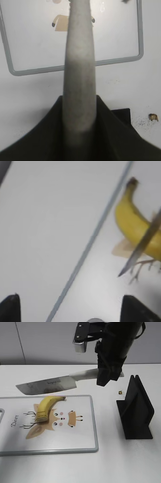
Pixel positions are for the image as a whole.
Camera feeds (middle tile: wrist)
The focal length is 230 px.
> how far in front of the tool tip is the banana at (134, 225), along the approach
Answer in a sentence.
Along where the gripper points, the separation between its tips and the banana at (134, 225) is 183 mm.
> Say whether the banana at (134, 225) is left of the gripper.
No.
